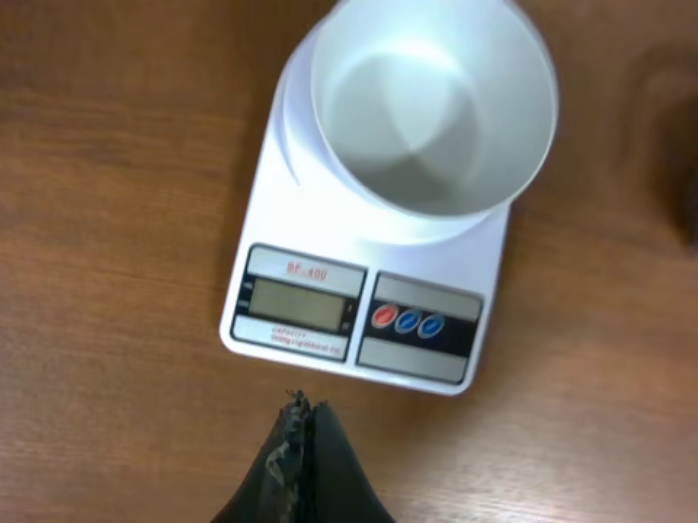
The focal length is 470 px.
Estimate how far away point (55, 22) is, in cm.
27.3
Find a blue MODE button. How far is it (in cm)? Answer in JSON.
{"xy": [435, 321], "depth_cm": 27.6}
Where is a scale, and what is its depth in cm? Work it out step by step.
Location: (361, 295)
Opposite edges: (253, 183), (502, 242)
Size in pixels = √((502 - 253)² + (242 - 183)²) = 256 px
Physical size ≈ 15.1 cm
Distance = focal length × physical size / size in pixels = 470 × 15.1 / 256 = 27.7 cm
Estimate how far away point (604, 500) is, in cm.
30.7
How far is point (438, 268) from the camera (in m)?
0.275
